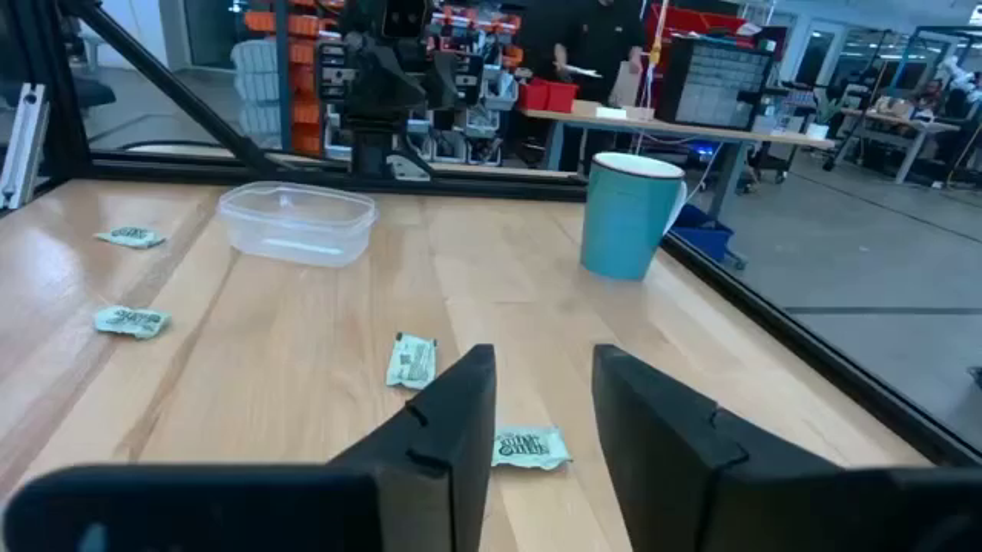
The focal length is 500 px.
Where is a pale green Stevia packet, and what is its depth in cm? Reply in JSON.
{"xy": [141, 322], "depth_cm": 35.7}
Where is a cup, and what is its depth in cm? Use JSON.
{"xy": [635, 190], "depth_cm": 48.5}
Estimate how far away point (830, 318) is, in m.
2.399
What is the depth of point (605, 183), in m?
0.498
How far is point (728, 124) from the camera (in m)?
2.473
